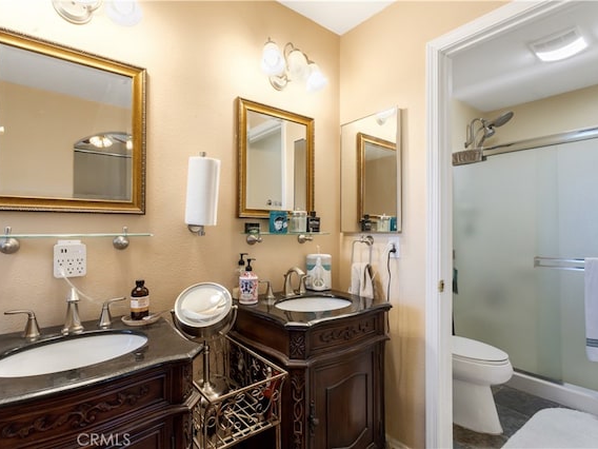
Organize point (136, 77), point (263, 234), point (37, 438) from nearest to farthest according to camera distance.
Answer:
point (37, 438)
point (136, 77)
point (263, 234)

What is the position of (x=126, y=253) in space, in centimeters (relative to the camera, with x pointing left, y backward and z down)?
(71, -130, 12)

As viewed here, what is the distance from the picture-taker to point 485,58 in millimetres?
2126

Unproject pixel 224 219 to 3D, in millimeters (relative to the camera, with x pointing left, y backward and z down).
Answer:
(373, -1591, -23)

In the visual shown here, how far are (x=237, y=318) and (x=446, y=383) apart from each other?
3.54 ft

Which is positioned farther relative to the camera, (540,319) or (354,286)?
(540,319)

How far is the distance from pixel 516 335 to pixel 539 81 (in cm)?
197

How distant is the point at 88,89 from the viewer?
1.24m

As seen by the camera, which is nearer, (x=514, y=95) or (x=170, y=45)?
(x=170, y=45)

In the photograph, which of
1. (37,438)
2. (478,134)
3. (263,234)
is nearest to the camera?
(37,438)

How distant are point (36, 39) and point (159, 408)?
1.31 metres

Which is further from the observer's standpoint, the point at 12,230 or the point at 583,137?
the point at 583,137

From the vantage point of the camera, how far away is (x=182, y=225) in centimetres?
145

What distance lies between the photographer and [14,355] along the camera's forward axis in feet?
3.02

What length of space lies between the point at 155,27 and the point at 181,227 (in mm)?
878

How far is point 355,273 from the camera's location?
180 centimetres

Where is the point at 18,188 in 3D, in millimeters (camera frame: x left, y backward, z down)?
(967, -1090, -125)

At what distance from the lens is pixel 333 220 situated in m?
2.04

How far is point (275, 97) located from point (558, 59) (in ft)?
6.20

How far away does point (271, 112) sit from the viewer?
1.75m

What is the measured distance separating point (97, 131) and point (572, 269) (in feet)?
10.1

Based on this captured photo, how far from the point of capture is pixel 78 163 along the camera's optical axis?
3.97 feet

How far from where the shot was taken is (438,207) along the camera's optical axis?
1544 mm
